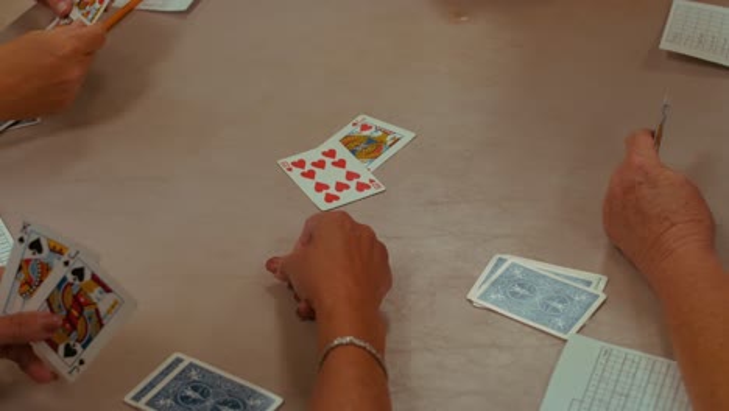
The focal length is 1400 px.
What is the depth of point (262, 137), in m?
1.610
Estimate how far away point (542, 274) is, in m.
1.380
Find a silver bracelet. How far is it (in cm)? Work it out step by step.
Position in the image: (355, 344)
Endpoints: (327, 346), (383, 358)
Size in pixels = sqrt((383 - 327)^2 + (358 - 346)^2) = 57 px
Actual size ≈ 5.2 cm
Distance from the camera = focal length * actual size / size in pixels = 1400 * 5.2 / 57 = 127.7 cm
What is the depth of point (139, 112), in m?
1.675
